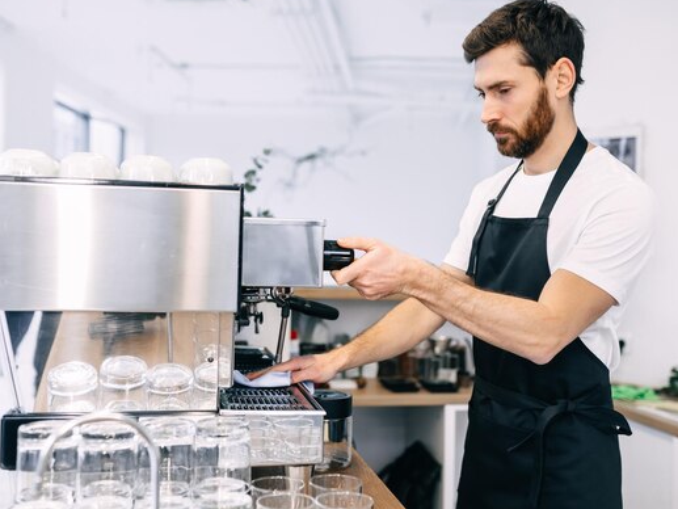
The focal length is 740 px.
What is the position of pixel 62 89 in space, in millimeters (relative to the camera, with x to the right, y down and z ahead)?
(-2818, -1676, 7499)

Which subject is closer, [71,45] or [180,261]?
[180,261]

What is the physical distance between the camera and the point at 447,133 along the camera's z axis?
9.36 metres

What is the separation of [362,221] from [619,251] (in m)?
7.93

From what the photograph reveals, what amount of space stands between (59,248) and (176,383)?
297 mm

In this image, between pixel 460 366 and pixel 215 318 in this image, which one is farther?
pixel 460 366

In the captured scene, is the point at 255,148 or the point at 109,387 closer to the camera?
the point at 109,387

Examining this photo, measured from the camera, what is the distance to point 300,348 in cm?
328

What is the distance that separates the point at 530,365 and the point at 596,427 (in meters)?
0.18

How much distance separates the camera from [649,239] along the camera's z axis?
1521mm

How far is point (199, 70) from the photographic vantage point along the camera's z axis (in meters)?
7.54

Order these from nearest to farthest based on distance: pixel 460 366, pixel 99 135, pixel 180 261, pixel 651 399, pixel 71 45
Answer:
pixel 180 261 → pixel 651 399 → pixel 460 366 → pixel 71 45 → pixel 99 135

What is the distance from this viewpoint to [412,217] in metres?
9.30

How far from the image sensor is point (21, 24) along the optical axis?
5.90m

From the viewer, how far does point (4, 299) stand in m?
1.08

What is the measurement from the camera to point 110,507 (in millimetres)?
921

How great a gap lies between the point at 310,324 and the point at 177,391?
2.27 metres

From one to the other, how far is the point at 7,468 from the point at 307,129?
8.63 meters

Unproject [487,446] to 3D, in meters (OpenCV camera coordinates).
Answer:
(0.33, 0.43, 1.65)

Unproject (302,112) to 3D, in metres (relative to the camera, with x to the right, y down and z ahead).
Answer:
(-0.47, -1.80, 9.35)

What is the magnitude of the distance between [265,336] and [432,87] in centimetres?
602

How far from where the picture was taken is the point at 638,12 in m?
3.24

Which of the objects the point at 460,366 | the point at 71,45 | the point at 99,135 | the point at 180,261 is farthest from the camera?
the point at 99,135
